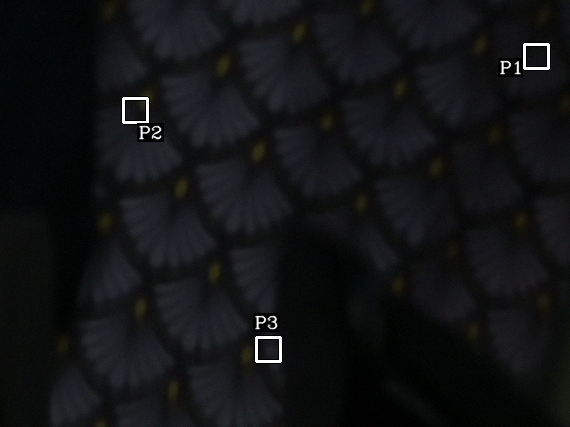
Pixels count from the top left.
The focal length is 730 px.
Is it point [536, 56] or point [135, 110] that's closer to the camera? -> Point [135, 110] sits closer.
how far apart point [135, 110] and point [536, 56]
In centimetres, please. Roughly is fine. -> Roughly 13 centimeters in a straight line.
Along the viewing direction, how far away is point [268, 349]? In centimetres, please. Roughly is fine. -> It's roughly 23 centimeters from the lens.
